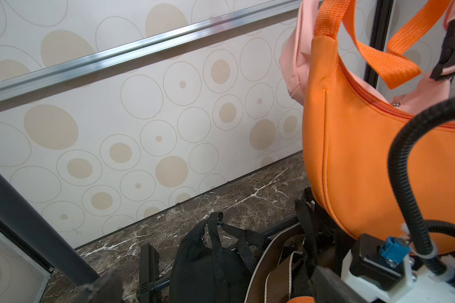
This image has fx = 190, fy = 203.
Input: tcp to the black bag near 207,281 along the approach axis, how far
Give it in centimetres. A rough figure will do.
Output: 18 cm more.
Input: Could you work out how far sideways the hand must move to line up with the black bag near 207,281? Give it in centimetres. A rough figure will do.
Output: 2 cm to the left, approximately.
